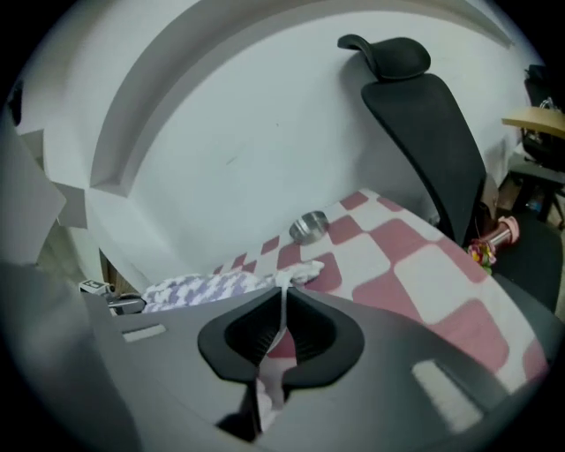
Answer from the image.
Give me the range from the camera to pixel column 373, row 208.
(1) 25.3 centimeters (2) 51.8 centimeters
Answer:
1
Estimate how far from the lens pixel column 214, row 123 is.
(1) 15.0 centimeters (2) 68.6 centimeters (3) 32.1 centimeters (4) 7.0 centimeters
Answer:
3
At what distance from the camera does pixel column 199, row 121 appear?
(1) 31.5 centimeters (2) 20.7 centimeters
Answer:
1
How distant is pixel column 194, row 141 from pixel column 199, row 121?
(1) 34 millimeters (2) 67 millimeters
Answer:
2
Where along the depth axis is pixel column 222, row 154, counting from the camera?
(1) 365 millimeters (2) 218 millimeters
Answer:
1
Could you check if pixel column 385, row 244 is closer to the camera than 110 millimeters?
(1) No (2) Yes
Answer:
1
